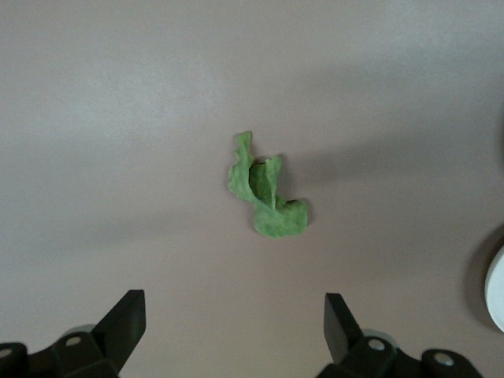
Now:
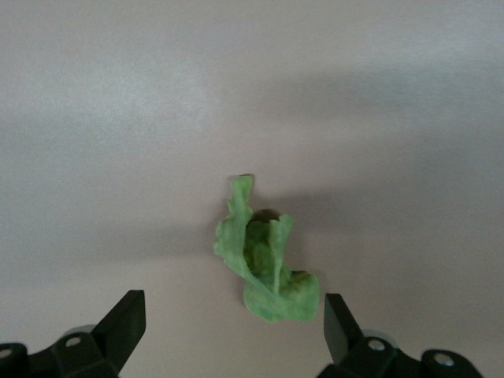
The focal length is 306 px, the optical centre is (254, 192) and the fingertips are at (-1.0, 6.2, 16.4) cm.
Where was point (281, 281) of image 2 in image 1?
[278, 203]
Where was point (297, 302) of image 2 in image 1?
[290, 216]
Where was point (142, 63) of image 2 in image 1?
[166, 60]
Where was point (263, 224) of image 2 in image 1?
[261, 165]
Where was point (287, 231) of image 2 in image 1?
[278, 167]
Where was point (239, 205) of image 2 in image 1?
[242, 153]
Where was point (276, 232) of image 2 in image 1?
[270, 167]
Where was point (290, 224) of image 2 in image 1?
[280, 162]
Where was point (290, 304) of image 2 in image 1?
[285, 217]
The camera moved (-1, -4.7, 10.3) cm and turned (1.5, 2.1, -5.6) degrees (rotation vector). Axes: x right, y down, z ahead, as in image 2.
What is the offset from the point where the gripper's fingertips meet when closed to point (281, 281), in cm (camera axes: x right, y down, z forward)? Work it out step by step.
In image 1: (278, 203)
Lens distortion: small
Corrected for the turn = (278, 203) rotated by (-1.5, -2.1, 5.6) degrees = (265, 213)
Disparity in y = 213 - 281 = -68 px
Pixels from centre = 213 - 192 = 21 px
Depth = (focal length * move down - pixels from centre * move ahead) / disparity = (306 * (-4.7) - 21 * 10.3) / (-68) = (-1438.2 - 216.3) / (-68) = -1654.5 / (-68) = 24.3 cm
Right of the camera = (x - centre x) * depth / focal length = (281 - 254) * 24.3 / 306 = 2.1 cm
Down from the camera = (y - centre y) * depth / focal length = (281 - 192) * 24.3 / 306 = 7.1 cm
From the fingertips = (right, down, depth) - fingertips = (2.1, 7.1, 24.3) - (-1.0, 6.2, 16.4) = (3.1, 0.9, 7.9) cm
If I closed now, would that point be between the fingertips? no
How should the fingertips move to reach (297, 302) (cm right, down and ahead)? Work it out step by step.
In image 1: (290, 216)
Lens distortion: small
Corrected for the turn = (290, 216) rotated by (-1.5, -2.1, 5.6) degrees = (276, 227)
Disparity in y = 227 - 302 = -75 px
Pixels from centre = 227 - 192 = 35 px
Depth = (focal length * move down - pixels from centre * move ahead) / disparity = (306 * (-4.7) - 35 * 10.3) / (-75) = (-1438.2 - 360.5) / (-75) = -1798.7 / (-75) = 24.0 cm
Right of the camera = (x - centre x) * depth / focal length = (297 - 254) * 24.0 / 306 = 3.4 cm
Down from the camera = (y - centre y) * depth / focal length = (302 - 192) * 24.0 / 306 = 8.6 cm
From the fingertips = (right, down, depth) - fingertips = (3.4, 8.6, 24.0) - (-1.0, 6.2, 16.4) = (4.4, 2.4, 7.6) cm
If I closed now, would that point be between the fingertips? no
